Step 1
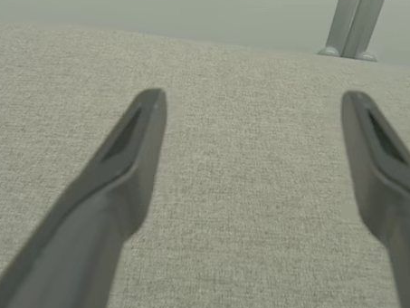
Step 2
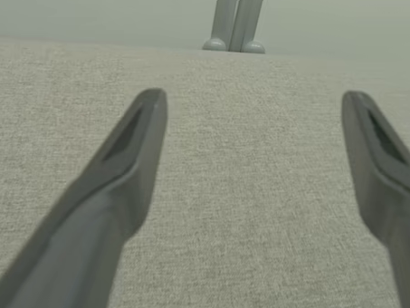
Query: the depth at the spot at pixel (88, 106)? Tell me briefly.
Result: Depth: 30.0 cm.
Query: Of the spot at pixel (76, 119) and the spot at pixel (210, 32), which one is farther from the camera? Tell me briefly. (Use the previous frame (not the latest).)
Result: The spot at pixel (210, 32) lies farther out.
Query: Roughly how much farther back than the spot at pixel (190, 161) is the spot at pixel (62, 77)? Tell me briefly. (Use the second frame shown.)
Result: 5.6 cm farther.
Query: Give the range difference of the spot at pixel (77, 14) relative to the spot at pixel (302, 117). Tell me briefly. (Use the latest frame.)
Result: My estimate is 32.6 cm.
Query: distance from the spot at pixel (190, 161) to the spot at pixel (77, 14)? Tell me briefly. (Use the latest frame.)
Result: It's about 47.3 cm.
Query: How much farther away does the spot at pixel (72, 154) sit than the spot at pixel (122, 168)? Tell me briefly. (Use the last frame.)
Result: The spot at pixel (72, 154) is 18.0 cm farther back.
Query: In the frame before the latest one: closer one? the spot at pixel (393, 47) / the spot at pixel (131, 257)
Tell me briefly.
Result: The spot at pixel (131, 257), by the look of it.
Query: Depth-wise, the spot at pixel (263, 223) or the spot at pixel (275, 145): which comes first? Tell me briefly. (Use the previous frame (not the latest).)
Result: Going with the spot at pixel (263, 223).
